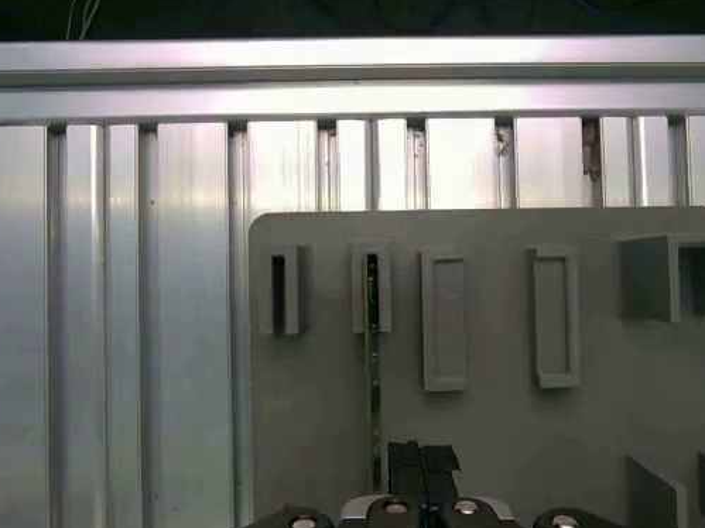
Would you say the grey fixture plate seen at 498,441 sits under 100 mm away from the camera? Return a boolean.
false

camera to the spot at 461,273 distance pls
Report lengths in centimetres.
Looks like 23.1 cm.

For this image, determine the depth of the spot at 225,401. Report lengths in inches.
Roughly 9.8 in from the viewpoint.

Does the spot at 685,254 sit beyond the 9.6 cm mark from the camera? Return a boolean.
true

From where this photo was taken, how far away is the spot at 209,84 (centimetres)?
The depth is 25.5 cm.

